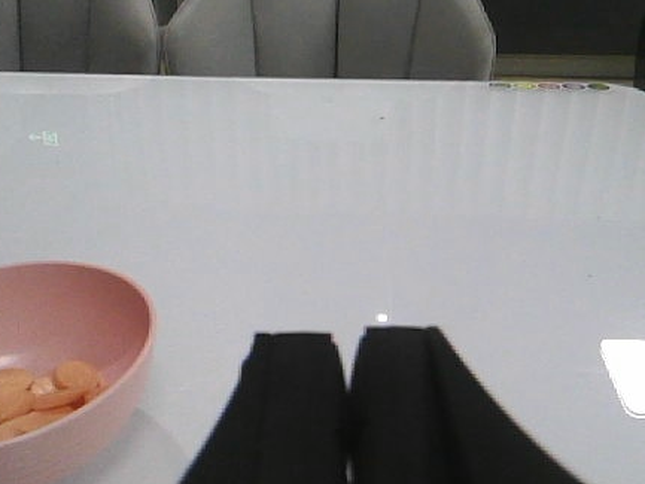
Q: what depth is the spot at pixel (626,227) at
Give it in inches. Round it.
A: The spot at pixel (626,227) sits about 22 inches away.
Q: Range to the spot at pixel (361,237)? Give it in inches. Round it.
A: Around 21 inches.
Q: Measure the spot at pixel (626,227) to the spot at pixel (76,69), straight line. Give it in inches. Round it.
A: It's about 34 inches.
Q: At what distance from the camera does the spot at pixel (75,209) appear? Give it in inches. Round it.
A: I'd estimate 23 inches.
